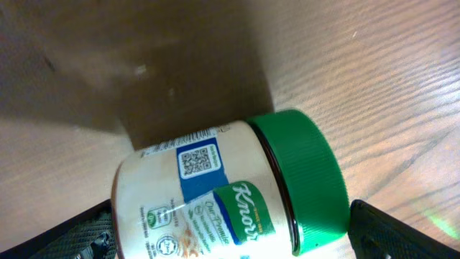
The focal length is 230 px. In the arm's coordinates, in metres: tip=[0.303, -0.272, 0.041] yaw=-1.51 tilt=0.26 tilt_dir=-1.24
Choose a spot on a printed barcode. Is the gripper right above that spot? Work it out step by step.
Printed barcode: at (205, 134)
Spot straight below the gripper: (229, 212)
Gap right in the picture ≈ -0.007 m
Gap up in the picture ≈ 0.029 m
Picture right, in the arm's axes = (cos(yaw), sin(yaw)) = (cos(-1.51), sin(-1.51)) = (0.061, -0.998)
Picture up, in the arm's axes = (-sin(yaw), cos(yaw)) = (0.998, 0.061)
Move = gap right · picture right + gap up · picture up = -0.007 · (0.061, -0.998) + 0.029 · (0.998, 0.061) = (0.029, 0.009) m
Target = tip + move = (0.303, -0.272) + (0.029, 0.009) = (0.332, -0.263) m
Length of the move = √(0.029² + 0.009²) = 0.030 m
Lined up (within 0.02 m)? 0.030 ≥ 0.02, so no
